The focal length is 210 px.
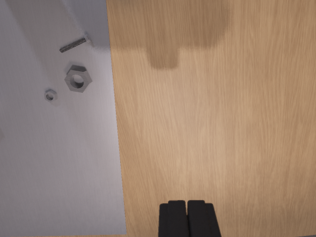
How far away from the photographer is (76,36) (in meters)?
0.260

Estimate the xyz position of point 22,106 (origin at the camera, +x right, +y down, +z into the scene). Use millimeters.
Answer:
(-178, -16, 293)

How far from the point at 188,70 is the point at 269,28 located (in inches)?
4.27

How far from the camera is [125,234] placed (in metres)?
0.374

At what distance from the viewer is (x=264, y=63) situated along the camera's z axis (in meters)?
0.266

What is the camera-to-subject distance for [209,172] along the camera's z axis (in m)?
0.326

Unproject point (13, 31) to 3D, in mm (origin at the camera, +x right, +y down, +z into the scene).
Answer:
(-167, -101, 260)

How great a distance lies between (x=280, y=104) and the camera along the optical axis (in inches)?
11.21

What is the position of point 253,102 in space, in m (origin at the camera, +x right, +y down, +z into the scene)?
(0.130, -0.022, 0.285)

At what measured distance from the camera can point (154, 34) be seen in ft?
0.846

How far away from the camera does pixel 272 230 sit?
36.7cm

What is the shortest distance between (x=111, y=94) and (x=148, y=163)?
116mm

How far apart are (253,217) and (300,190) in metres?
0.090

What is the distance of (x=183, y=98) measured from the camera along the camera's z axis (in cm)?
28.5

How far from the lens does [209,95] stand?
0.928 ft
